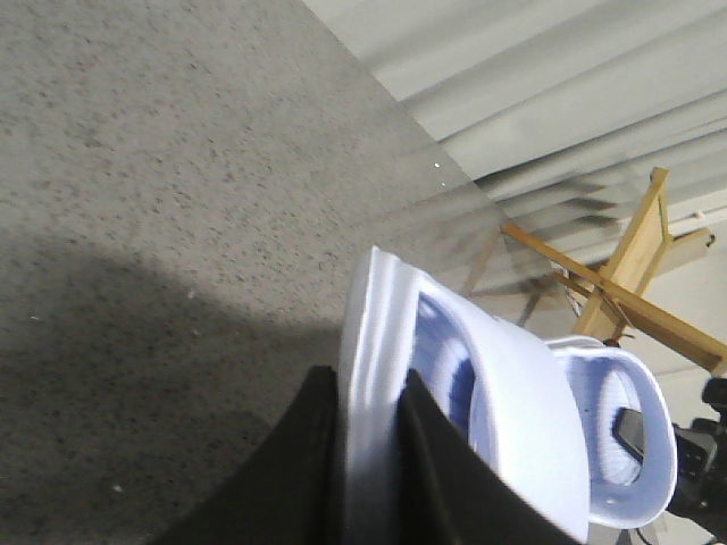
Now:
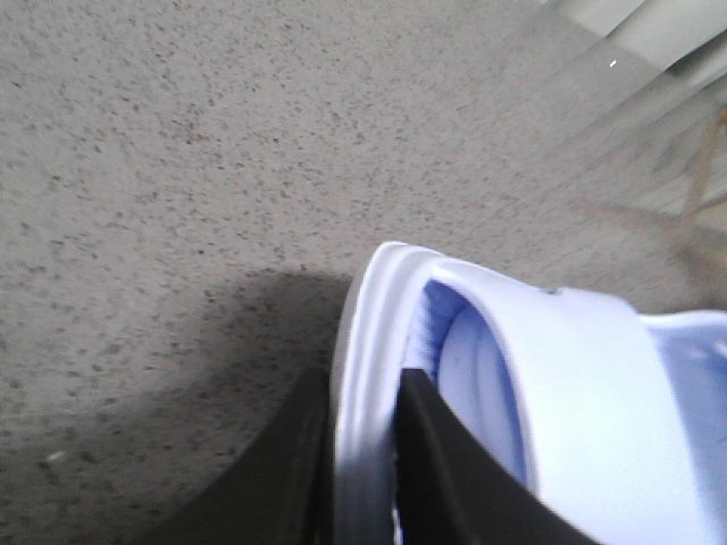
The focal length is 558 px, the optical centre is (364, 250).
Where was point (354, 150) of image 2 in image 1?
[222, 185]
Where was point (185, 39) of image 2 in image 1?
[106, 55]
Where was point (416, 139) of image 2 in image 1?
[271, 188]
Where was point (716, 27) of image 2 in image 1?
[516, 162]
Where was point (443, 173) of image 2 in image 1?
[285, 222]
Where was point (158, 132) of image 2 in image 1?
[63, 130]
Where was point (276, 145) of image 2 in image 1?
[159, 166]
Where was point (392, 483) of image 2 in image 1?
on the gripper
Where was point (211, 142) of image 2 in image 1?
[105, 150]
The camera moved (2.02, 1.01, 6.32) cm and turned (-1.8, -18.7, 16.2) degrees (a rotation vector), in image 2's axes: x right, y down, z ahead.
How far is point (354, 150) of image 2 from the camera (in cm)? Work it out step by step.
Same point in image 1: (222, 185)
Lens distortion: small
Corrected for the turn = (222, 185) rotated by (1.8, 18.7, -16.2) degrees = (390, 185)
Parallax in x = 390 − 354 = 36 px
Pixels from centre = 390 − 364 = 26 px
Depth = (focal length × move right − pixels from centre × move ahead) / parallax = (558 × 2.02 − 26 × 6.32) / 36 = (1127.16 − 164.32) / 36 = 962.84 / 36 = 26.7 cm
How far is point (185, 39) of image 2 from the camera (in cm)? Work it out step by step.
Same point in image 1: (106, 55)
Lens distortion: small
Corrected for the turn = (106, 55) rotated by (1.8, 18.7, -16.2) degrees = (260, 104)
Parallax in x = 260 − 185 = 75 px
Pixels from centre = 260 − 364 = -104 px
Depth = (focal length × move right − pixels from centre × move ahead) / parallax = (558 × 2.02 − (-104) × 6.32) / 75 = (1127.16 − (-657.28)) / 75 = 1784.44 / 75 = 23.8 cm
